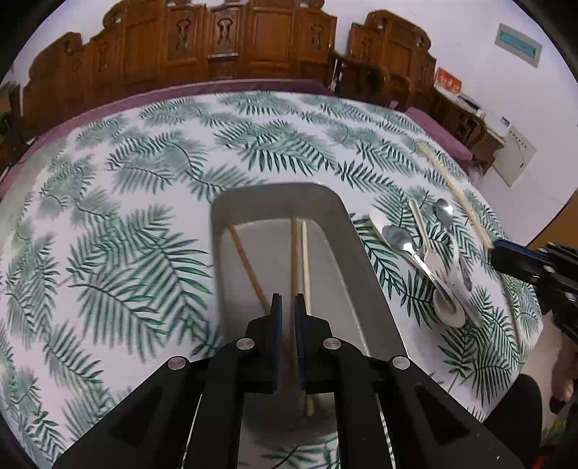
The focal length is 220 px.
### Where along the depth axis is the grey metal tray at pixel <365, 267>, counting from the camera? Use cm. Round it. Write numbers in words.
eighteen centimetres

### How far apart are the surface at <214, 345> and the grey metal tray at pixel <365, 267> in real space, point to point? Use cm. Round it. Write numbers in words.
fifteen centimetres

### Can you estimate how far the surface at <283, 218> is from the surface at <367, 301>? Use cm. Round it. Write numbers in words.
thirteen centimetres

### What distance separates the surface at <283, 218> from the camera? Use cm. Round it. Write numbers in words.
twenty-five centimetres

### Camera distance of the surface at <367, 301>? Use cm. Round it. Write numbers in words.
eighteen centimetres

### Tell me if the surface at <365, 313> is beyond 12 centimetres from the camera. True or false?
true

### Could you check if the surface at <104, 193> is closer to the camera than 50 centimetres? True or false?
true

